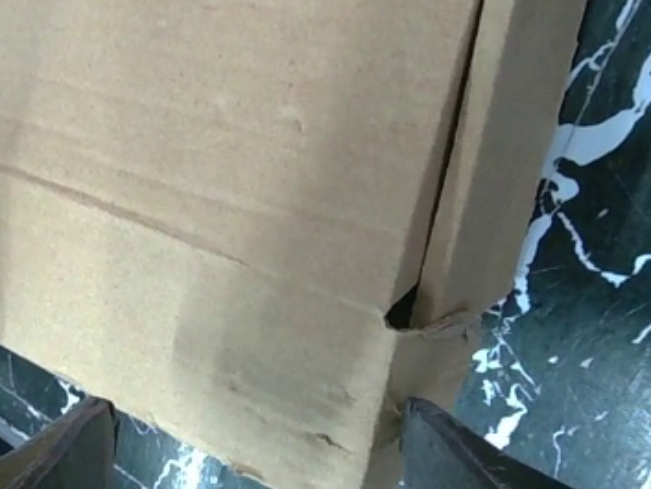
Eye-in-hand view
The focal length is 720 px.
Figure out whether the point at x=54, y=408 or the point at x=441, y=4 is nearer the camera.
point at x=441, y=4
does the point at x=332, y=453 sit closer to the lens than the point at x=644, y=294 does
yes
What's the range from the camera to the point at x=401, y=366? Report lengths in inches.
5.6
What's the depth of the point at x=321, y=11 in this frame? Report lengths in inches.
5.5
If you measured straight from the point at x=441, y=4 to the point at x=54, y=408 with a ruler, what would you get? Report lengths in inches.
10.1
